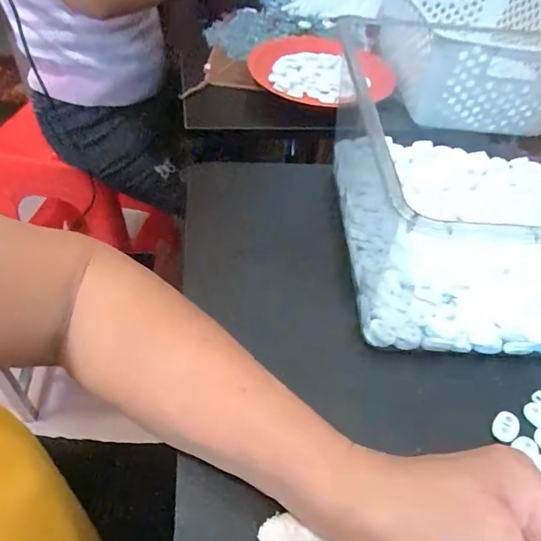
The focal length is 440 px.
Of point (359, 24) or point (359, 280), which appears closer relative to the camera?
point (359, 280)

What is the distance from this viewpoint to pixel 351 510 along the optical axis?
0.636ft

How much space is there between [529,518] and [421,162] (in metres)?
0.368

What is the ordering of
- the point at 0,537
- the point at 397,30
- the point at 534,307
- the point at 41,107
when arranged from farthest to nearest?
1. the point at 41,107
2. the point at 397,30
3. the point at 534,307
4. the point at 0,537

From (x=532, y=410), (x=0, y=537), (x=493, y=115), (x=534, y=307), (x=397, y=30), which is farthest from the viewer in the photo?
(x=397, y=30)

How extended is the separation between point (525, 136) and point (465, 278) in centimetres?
35.2

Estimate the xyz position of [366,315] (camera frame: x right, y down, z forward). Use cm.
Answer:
(7.5, 3.5, 34.8)

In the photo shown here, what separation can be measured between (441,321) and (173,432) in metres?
0.216

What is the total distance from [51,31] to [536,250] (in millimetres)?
744

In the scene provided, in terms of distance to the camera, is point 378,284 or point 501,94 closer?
point 378,284

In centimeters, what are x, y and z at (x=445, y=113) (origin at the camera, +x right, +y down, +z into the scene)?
(21.8, -19.5, 56.8)

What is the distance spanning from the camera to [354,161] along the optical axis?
47.5 cm

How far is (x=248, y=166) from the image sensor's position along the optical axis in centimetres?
53.3

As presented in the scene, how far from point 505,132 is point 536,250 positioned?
0.906 feet

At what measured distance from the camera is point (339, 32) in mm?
773

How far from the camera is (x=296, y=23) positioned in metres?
0.783

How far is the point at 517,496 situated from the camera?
0.185 m

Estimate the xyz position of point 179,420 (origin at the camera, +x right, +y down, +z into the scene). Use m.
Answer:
(-0.051, 0.084, 0.240)

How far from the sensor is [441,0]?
2.482ft

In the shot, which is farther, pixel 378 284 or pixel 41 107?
pixel 41 107

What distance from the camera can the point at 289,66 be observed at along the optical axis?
629 millimetres

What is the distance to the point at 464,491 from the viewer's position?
7.35 inches

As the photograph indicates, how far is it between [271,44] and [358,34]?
15.3 cm
